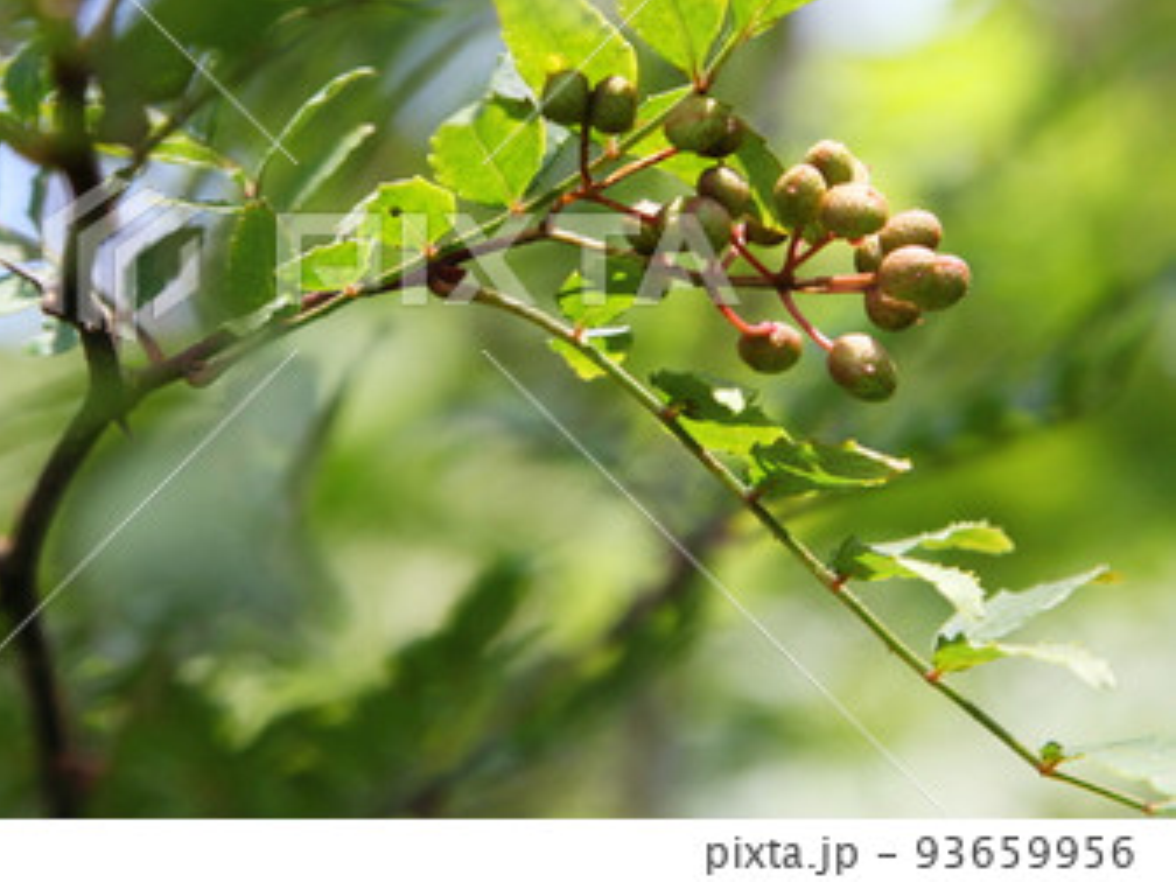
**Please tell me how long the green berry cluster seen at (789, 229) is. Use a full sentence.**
Physically, the green berry cluster seen at (789, 229) is about 35 mm in length.

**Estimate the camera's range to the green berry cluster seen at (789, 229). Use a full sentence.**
Looking through the camera, the green berry cluster seen at (789, 229) is about 208 mm away.

